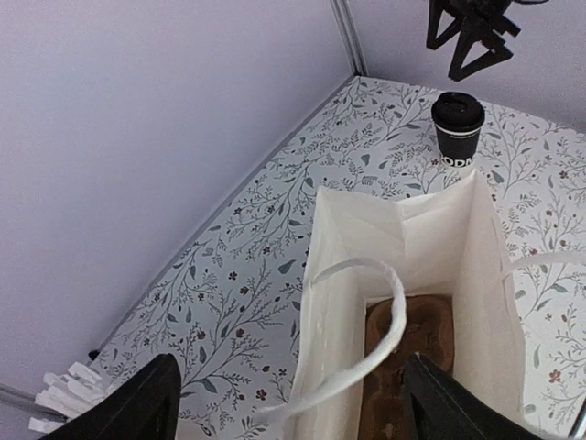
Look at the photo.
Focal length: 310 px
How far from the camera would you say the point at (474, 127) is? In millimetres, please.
Roughly 399 mm
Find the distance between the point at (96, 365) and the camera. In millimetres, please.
Roughly 513 mm
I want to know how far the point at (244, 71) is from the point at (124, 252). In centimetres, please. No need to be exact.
Roughly 43 cm
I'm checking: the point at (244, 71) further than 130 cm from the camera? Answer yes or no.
No
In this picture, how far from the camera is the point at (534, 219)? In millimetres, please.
Roughly 384 mm
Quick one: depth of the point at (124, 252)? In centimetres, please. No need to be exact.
Roughly 54 cm
